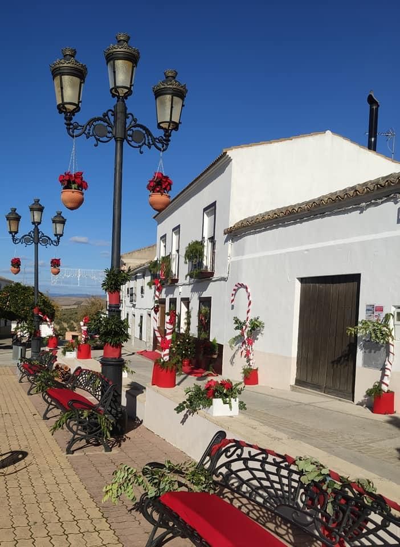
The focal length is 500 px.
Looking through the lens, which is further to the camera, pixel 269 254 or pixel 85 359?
pixel 85 359

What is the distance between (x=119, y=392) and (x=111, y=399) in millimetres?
184

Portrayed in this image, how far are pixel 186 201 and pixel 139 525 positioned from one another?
13419 mm

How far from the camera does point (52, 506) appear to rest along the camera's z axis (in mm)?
4066

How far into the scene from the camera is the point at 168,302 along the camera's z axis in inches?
702

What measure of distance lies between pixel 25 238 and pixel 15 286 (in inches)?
497

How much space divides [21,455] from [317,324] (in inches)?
204

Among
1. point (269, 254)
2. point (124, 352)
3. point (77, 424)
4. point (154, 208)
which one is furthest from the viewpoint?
point (124, 352)

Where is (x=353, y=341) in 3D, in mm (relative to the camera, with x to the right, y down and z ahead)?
(2388, 1050, 7715)

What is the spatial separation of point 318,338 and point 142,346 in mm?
16508

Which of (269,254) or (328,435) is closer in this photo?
(328,435)

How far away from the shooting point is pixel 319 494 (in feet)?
9.18

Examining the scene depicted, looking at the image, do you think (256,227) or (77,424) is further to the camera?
(256,227)

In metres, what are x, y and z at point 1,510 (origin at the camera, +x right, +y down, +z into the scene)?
(-1.57, 1.88, 3.93)

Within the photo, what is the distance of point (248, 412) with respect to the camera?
22.5ft

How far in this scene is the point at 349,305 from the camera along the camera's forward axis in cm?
791

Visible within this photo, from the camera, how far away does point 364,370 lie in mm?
7328

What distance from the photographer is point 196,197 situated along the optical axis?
15273mm

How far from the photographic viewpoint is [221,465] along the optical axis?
3605 mm

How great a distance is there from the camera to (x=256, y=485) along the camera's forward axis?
12.4 feet

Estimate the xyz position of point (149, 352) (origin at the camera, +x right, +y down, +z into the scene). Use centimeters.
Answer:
(-203, 318, 1997)

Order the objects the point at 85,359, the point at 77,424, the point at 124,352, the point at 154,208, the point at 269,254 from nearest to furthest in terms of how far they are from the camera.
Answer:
the point at 77,424
the point at 154,208
the point at 269,254
the point at 85,359
the point at 124,352

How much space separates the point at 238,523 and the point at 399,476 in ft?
6.62
